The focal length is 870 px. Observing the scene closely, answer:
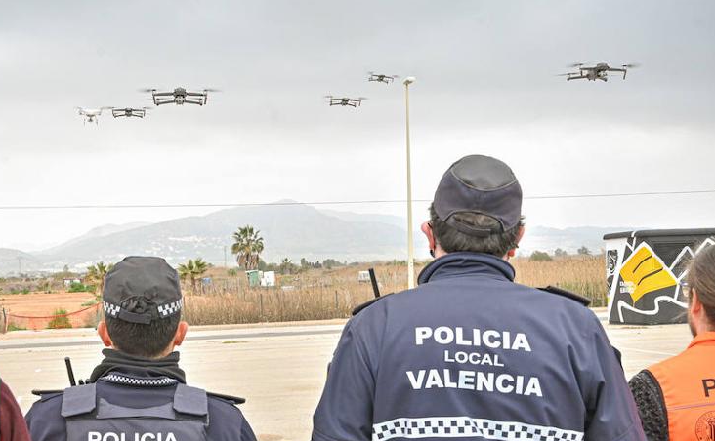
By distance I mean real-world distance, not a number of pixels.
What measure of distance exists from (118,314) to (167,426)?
0.40 m

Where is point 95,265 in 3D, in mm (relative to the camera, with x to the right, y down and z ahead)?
(-17028, 2946, 54934)

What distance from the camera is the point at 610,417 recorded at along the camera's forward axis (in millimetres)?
2507

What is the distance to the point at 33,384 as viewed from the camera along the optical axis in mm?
13579

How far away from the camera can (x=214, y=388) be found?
503 inches

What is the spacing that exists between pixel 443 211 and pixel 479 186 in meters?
0.13

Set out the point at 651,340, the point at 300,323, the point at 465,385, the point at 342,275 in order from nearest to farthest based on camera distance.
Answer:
the point at 465,385 < the point at 651,340 < the point at 300,323 < the point at 342,275

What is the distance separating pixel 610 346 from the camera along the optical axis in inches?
103

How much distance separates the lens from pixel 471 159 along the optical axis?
108 inches

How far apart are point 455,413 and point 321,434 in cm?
40

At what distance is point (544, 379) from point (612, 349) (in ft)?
0.94

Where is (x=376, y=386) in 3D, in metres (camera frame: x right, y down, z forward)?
(0.05, 0.48, 2.49)

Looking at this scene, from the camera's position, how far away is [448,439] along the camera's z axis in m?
2.42

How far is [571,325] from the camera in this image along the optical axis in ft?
8.24

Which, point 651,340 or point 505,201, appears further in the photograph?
point 651,340

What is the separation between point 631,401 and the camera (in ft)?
8.48

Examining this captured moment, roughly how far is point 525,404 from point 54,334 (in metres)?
28.1

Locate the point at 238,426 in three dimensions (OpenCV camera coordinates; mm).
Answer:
(-374, 650, 2683)

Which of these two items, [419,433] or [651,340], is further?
[651,340]

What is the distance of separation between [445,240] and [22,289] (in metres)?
81.0

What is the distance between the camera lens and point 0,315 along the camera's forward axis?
105ft

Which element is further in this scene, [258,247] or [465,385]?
[258,247]

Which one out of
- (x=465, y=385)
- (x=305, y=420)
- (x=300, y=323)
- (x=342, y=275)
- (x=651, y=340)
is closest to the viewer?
(x=465, y=385)
